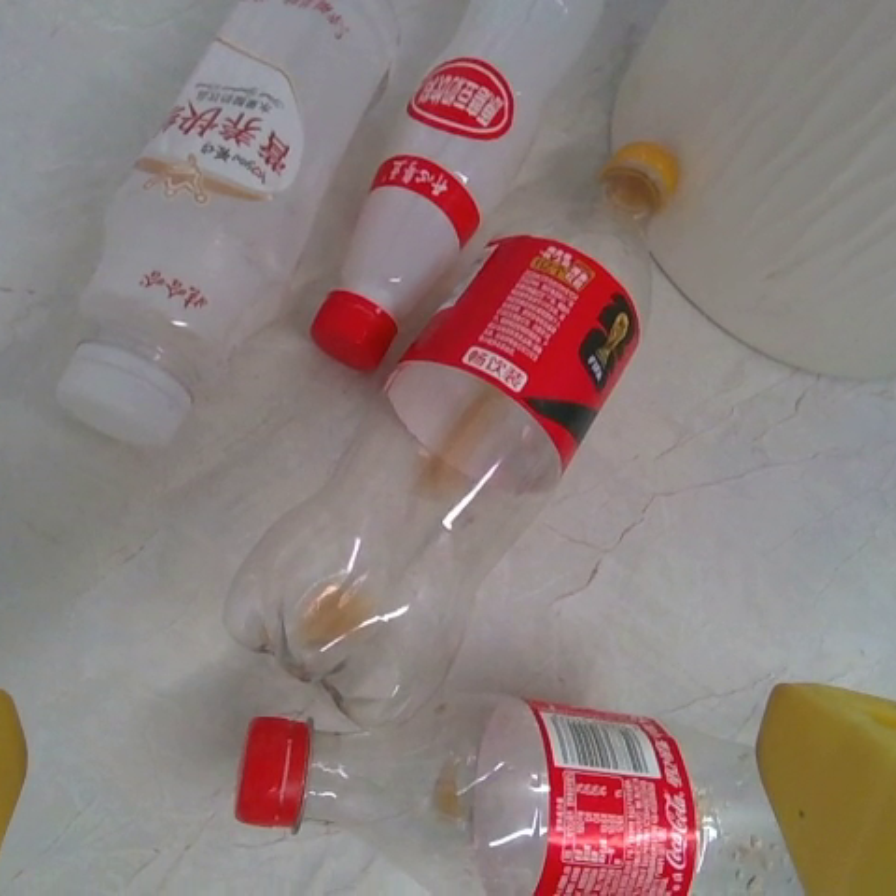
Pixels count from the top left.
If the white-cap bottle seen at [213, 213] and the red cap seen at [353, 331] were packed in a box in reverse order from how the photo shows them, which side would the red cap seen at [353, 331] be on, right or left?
left
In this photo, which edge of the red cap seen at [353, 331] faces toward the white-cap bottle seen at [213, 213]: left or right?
left
